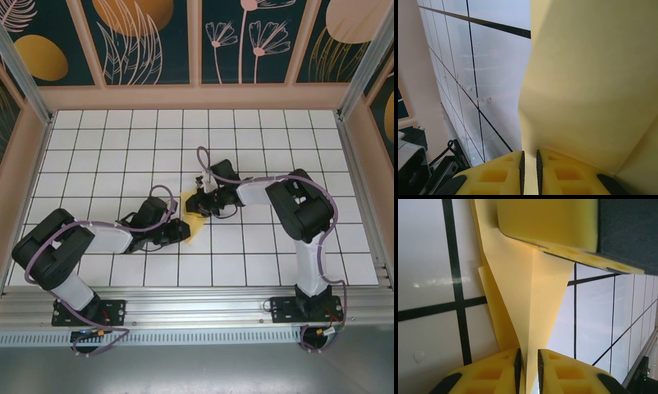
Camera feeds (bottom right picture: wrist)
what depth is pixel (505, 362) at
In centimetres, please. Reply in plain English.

7.3 cm from the camera.

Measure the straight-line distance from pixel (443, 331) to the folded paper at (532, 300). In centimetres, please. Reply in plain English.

~5.2 cm

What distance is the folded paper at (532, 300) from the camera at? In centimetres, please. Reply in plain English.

Close to 10.0 cm.

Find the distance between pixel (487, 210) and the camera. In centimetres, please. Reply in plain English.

7.3 cm.

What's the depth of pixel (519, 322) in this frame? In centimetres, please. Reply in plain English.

It's 9.1 cm away.

